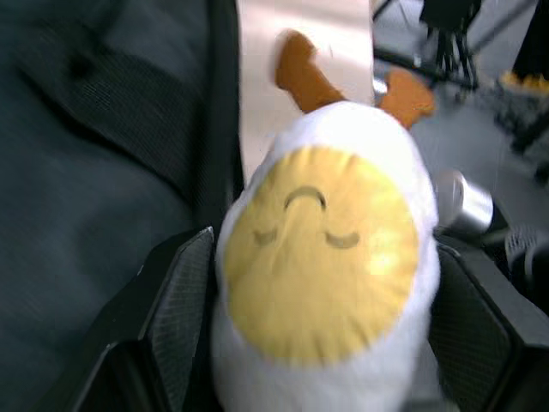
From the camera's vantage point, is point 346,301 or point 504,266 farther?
point 504,266

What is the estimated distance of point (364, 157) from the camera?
2.90 inches

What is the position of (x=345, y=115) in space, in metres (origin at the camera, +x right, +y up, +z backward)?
(0.019, 0.024, -0.090)

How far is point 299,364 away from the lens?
67mm

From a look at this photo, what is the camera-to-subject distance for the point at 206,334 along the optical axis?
3.31 inches

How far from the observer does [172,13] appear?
15.3cm

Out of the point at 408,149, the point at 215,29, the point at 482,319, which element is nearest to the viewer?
the point at 482,319

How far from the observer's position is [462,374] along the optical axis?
0.223ft

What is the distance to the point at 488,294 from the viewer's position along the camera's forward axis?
0.210 ft

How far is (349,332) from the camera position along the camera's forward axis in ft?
0.227

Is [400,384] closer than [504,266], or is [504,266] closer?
[400,384]

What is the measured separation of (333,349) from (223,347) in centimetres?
2.4

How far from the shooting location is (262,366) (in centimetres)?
6.5

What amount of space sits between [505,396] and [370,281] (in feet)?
0.105

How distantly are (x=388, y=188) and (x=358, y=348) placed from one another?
3.5 centimetres

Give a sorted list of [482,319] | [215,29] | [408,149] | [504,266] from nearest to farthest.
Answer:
[482,319] → [408,149] → [215,29] → [504,266]

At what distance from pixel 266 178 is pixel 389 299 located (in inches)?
1.47

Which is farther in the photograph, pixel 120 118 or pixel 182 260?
pixel 120 118

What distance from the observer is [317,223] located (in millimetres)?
69

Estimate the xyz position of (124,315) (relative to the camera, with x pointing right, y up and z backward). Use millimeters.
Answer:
(-27, -20, -60)

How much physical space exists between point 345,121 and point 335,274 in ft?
0.136

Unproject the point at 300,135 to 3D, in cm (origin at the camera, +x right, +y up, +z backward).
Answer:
(0.6, 1.7, -8.2)

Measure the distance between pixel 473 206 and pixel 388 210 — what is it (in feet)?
1.119
